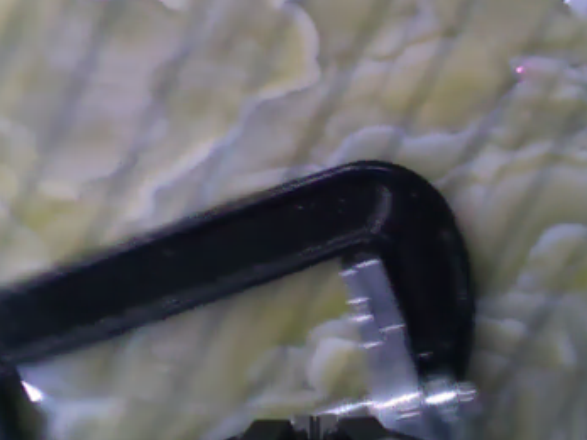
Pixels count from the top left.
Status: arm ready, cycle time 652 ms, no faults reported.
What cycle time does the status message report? The reported cycle time is 652 ms.
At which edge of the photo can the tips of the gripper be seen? The gripper's tips can be seen at the bottom edge.
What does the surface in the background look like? It is a mottled surface in pale yellow and white with faint diagonal grey streaks.
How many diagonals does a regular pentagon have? Five diagonals
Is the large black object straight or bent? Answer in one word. Bent
Could you estimate how far the spot at pixel <423, 403> is from the camera, in centimeters? approximately 34.0 cm
Distance of pixel <66, 385> from the lens, in centimeters? approximately 42.7 cm
